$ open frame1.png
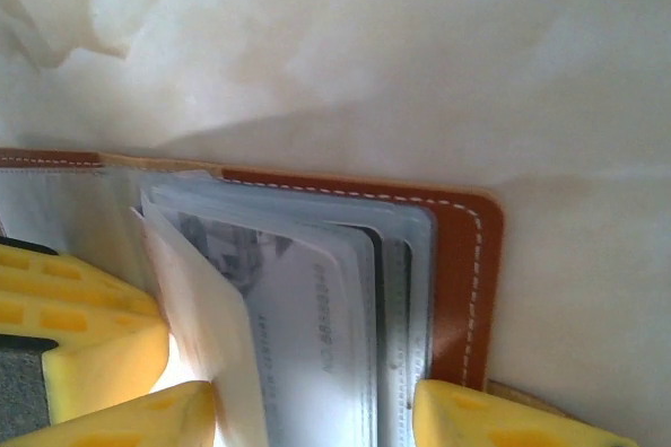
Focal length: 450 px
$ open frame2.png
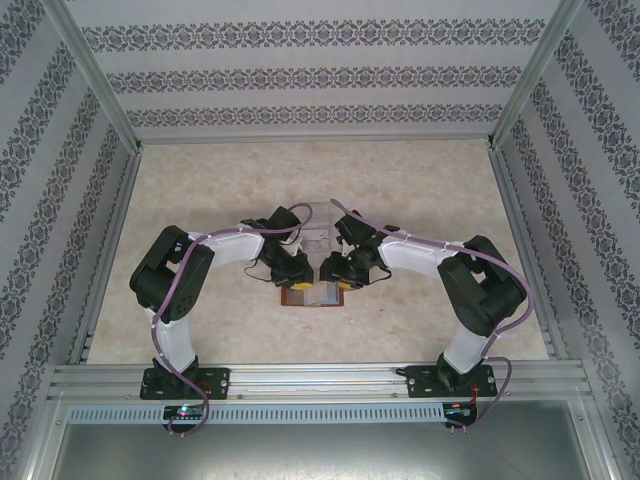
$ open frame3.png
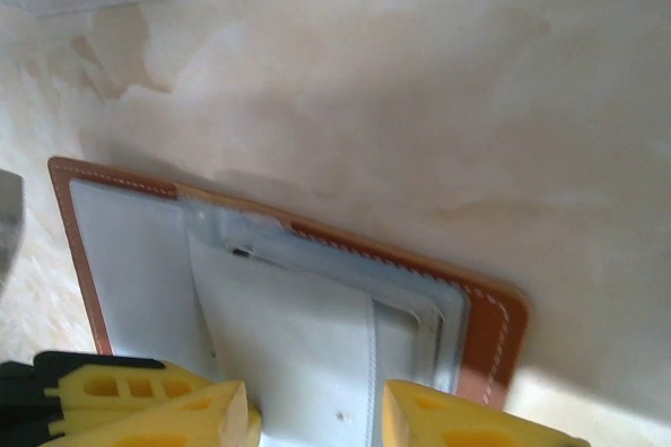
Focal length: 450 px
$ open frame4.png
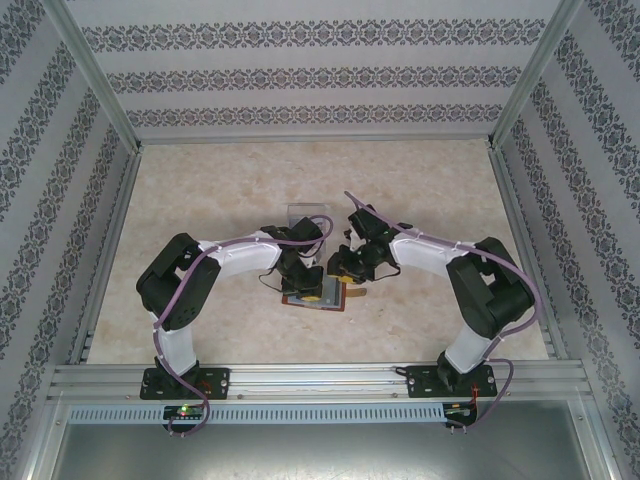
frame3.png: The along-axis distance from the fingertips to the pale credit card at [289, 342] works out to 1.1 in.
